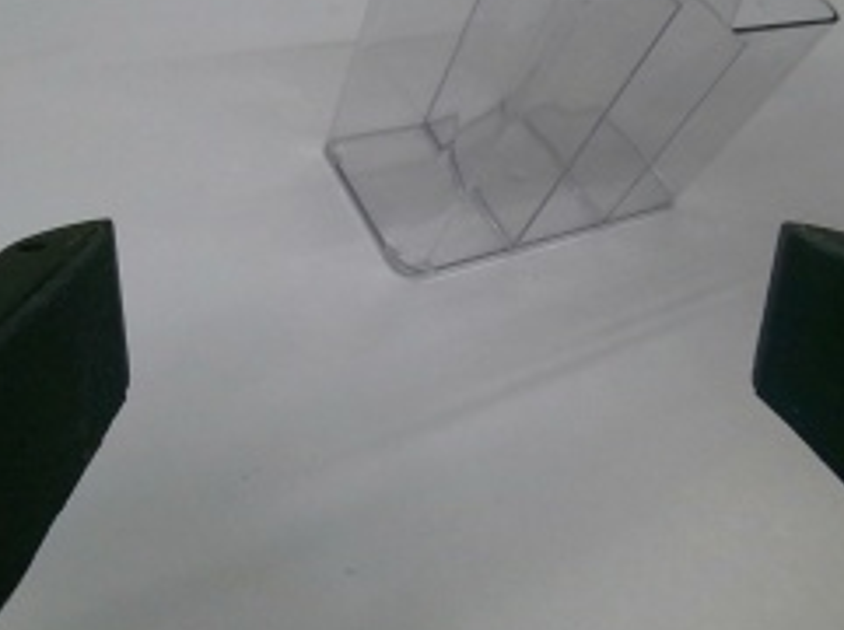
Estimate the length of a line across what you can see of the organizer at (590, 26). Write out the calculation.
Physical span ≈ 13.0 cm
Edges: (357, 50), (783, 74)
Apparent span = sqrt((783 - 357)^2 + (74 - 50)^2) = 427 px
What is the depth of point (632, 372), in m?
0.232
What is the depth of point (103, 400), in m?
0.092
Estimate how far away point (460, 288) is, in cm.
23.2
